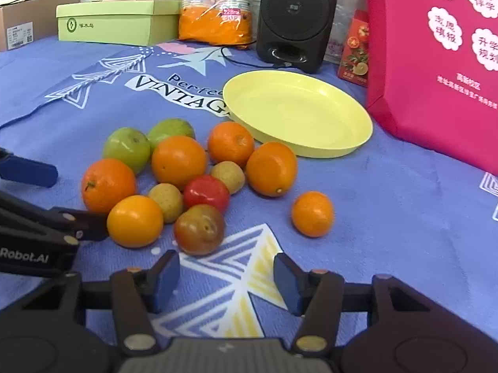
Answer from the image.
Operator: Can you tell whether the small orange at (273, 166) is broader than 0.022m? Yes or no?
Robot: yes
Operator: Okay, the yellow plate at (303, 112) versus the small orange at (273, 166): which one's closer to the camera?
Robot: the small orange
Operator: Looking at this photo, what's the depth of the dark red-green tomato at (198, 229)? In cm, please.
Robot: approx. 16.8cm
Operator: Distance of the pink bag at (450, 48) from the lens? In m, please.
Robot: approx. 0.297m
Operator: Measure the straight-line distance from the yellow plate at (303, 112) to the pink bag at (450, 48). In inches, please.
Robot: approx. 10.3in
